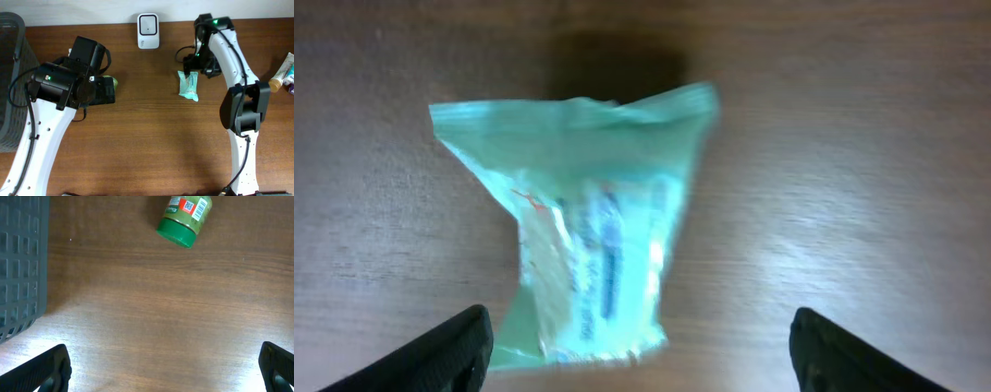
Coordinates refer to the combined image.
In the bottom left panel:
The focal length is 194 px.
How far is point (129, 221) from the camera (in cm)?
36.9
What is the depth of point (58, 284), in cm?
38.8
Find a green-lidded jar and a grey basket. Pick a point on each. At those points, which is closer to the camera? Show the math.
Green-lidded jar: pixel (184, 214), depth ≈ 29.4 cm
Grey basket: pixel (5, 267), depth ≈ 26.6 cm
Depths: 26.6 < 29.4
Closer to the camera: grey basket
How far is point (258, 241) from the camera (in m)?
0.355
